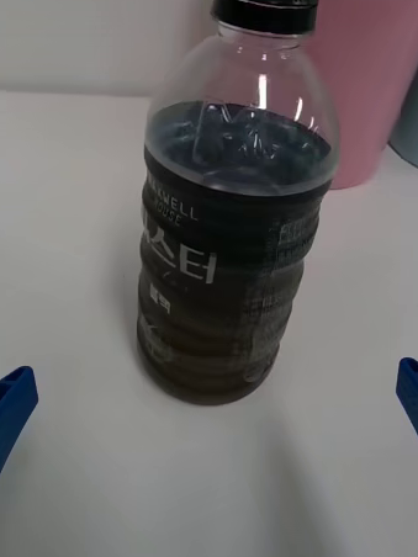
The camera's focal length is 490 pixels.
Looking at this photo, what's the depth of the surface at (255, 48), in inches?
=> Estimated at 5.3in.
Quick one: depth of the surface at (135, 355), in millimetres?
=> About 241mm from the camera.
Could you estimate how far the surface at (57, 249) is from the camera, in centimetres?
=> Its depth is about 29.5cm.
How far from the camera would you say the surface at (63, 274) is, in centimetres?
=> 28.0cm from the camera.
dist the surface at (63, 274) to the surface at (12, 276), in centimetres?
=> Roughly 2.7cm.
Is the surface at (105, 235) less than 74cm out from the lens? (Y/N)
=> Y
